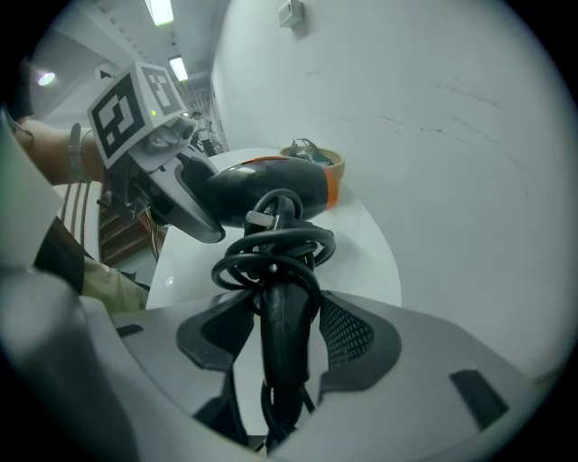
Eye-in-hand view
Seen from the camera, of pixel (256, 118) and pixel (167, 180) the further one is pixel (256, 118).
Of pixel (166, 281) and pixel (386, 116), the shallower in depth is pixel (166, 281).
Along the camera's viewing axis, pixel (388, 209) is 12.6 inches out.
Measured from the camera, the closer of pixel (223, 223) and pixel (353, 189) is pixel (223, 223).
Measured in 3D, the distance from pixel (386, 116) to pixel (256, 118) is 40.1 inches.
